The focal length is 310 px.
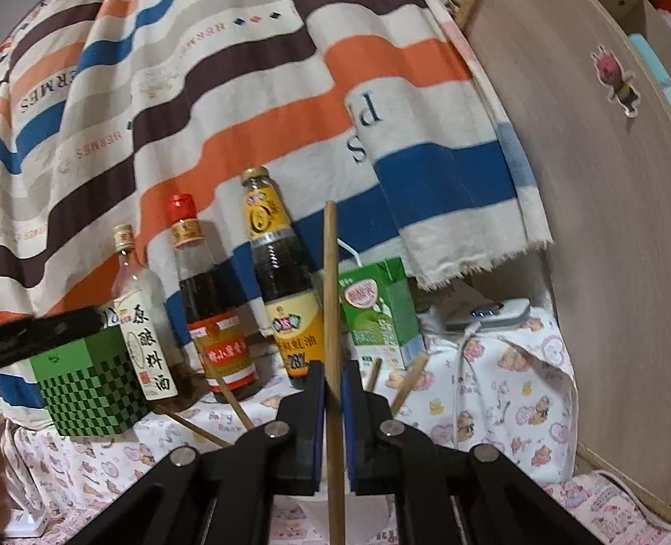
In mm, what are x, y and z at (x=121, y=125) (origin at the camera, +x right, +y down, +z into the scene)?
(-359, -256, 378)

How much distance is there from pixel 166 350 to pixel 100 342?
3.62 inches

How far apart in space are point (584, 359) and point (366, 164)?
0.318m

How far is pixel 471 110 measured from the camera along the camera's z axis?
10.35 inches

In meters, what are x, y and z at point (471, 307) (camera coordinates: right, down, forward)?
(0.165, 0.042, 0.345)

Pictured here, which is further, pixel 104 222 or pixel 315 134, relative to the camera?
pixel 104 222

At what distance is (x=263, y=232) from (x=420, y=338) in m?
0.192

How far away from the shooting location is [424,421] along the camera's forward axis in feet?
0.899

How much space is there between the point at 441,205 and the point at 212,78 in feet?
1.054

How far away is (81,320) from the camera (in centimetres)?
13.2

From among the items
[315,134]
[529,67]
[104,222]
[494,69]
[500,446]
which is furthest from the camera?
[104,222]

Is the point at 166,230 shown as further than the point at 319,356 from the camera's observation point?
Yes

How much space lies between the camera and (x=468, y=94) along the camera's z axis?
0.859 feet

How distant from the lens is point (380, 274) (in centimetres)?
27.9

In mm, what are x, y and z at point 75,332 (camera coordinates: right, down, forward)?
(-148, 31, 124)

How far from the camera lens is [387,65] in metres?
0.241

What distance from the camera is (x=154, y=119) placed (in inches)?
13.52

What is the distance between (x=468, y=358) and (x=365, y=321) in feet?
0.361

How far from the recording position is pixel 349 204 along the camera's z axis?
1.124 ft

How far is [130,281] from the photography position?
0.320 meters

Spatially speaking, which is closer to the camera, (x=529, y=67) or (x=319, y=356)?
(x=529, y=67)

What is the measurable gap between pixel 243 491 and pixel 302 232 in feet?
1.015

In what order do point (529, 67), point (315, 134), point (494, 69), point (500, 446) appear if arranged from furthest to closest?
1. point (315, 134)
2. point (500, 446)
3. point (494, 69)
4. point (529, 67)
